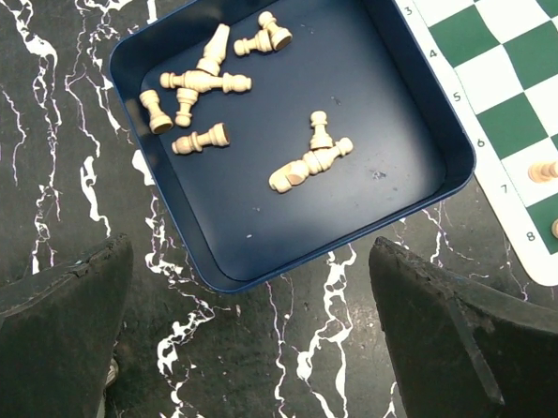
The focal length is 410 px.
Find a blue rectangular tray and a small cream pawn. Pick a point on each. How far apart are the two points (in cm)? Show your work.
Blue rectangular tray: at (350, 70), depth ≈ 30.1 cm
Small cream pawn: at (159, 123), depth ≈ 30.1 cm
Difference in the image plane ≈ 14.7 cm
Depth difference = 30.1 - 30.1 = 0.0 cm
Total distance = √(difference in the image plane² + depth difference²) = √(14.7² + 0.0²) = 14.7 cm
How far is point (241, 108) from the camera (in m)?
0.310
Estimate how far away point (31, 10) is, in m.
0.339
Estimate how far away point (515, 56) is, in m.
0.287
